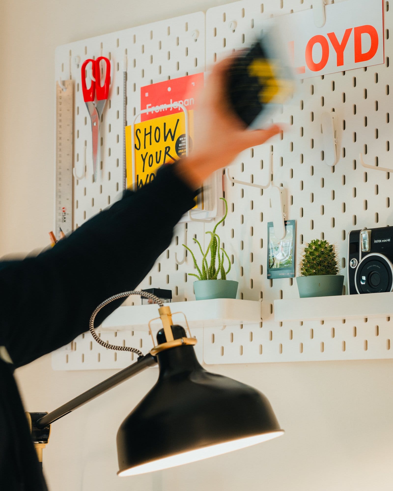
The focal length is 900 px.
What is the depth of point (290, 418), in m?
1.299
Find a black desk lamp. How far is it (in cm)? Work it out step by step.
Pixel: (174, 407)
Edges: (27, 413), (272, 413)
Apparent size = 272 - 27 = 245 px
Actual size ~ 24.6 cm
Distance = focal length * actual size / apparent size = 900 * 24.6 / 245 = 90.4 cm
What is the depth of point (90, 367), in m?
1.441
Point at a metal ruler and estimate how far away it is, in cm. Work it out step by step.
Pixel: (63, 156)
Edges: (57, 237), (66, 80)
Apparent size = sqrt((66 - 57)**2 + (237 - 80)**2) = 157 px
Actual size ~ 26.6 cm
Distance = focal length * actual size / apparent size = 900 * 26.6 / 157 = 152.5 cm
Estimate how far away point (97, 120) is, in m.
1.484
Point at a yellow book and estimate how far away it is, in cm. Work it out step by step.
Pixel: (156, 145)
Edges: (127, 184), (191, 110)
Apparent size = sqrt((191 - 127)**2 + (184 - 110)**2) = 98 px
Actual size ~ 15.1 cm
Distance = focal length * actual size / apparent size = 900 * 15.1 / 98 = 138.7 cm
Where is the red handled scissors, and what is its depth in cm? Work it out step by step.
Pixel: (100, 99)
Edges: (94, 181), (97, 58)
Apparent size = sqrt((97 - 94)**2 + (181 - 58)**2) = 123 px
Actual size ~ 20.3 cm
Distance = focal length * actual size / apparent size = 900 * 20.3 / 123 = 148.5 cm
